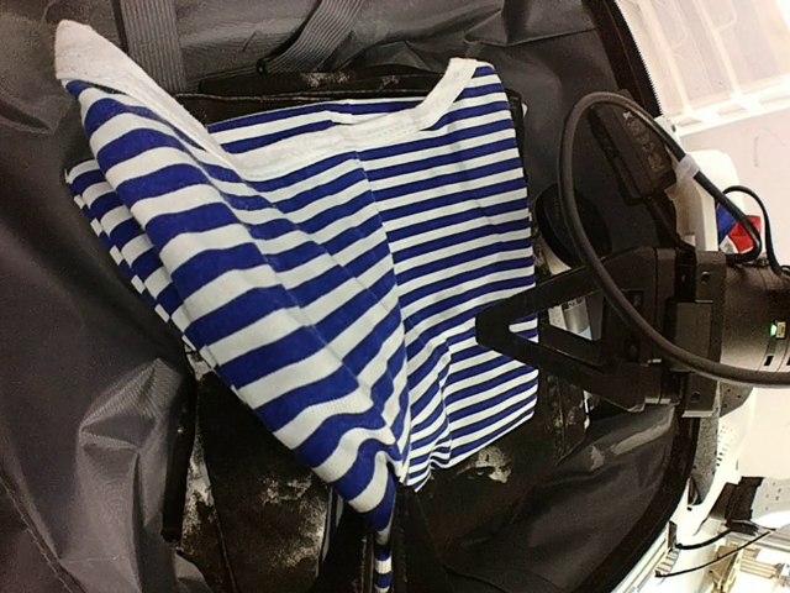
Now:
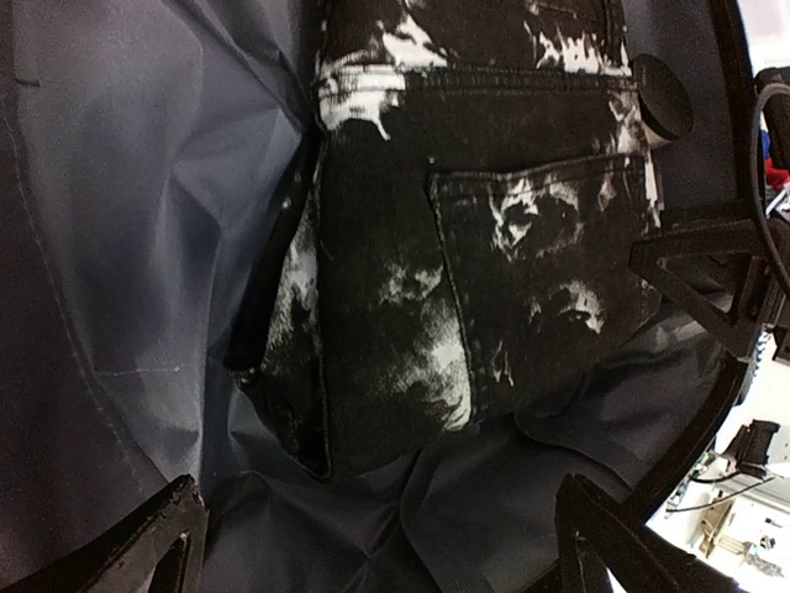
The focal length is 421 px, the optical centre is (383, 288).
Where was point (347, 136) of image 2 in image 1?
[210, 387]
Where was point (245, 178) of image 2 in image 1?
[143, 416]
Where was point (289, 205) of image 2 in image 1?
[182, 431]
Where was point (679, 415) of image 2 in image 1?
[609, 536]
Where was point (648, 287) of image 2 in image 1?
[565, 424]
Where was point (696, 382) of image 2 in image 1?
[634, 496]
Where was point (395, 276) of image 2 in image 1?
[270, 486]
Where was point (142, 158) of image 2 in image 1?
[60, 418]
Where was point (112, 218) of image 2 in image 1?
[49, 463]
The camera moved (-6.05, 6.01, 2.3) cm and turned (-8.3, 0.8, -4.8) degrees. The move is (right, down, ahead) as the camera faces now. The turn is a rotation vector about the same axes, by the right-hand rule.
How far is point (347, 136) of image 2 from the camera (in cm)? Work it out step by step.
Same point in image 1: (210, 387)
Lens distortion: too large to triangulate
Depth ≈ 13.2 cm
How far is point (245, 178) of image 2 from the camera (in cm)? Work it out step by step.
Same point in image 1: (143, 416)
Lens distortion: too large to triangulate
Depth ≈ 13.4 cm
